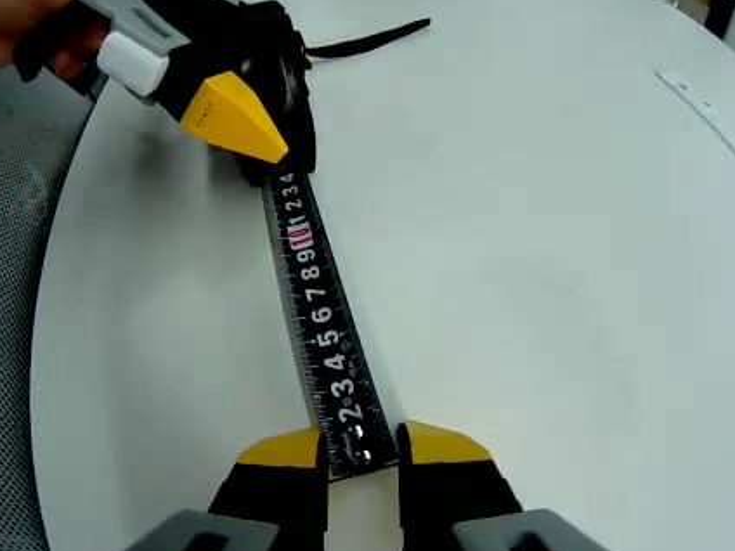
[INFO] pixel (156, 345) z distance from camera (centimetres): 15.0
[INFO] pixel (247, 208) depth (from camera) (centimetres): 18.6
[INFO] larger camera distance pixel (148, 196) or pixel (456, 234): pixel (148, 196)
